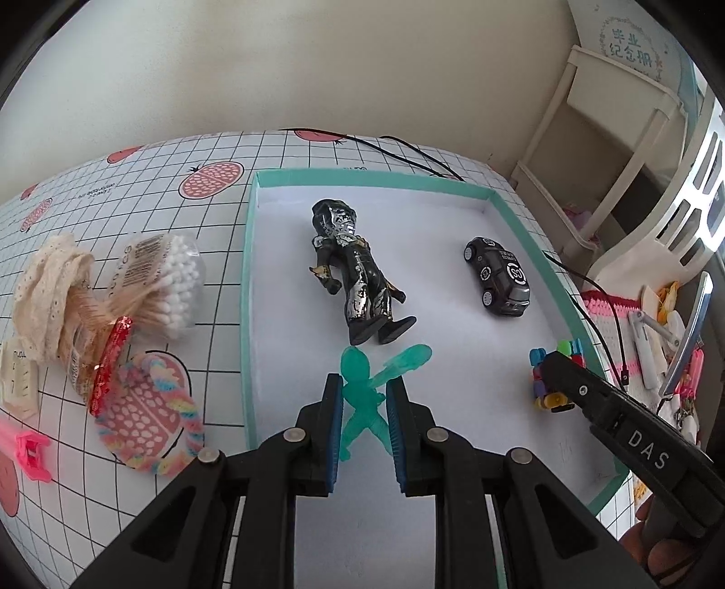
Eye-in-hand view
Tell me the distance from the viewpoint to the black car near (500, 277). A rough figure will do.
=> 195 mm
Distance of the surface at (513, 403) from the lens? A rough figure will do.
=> 166 mm
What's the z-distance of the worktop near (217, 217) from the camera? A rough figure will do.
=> 215 mm
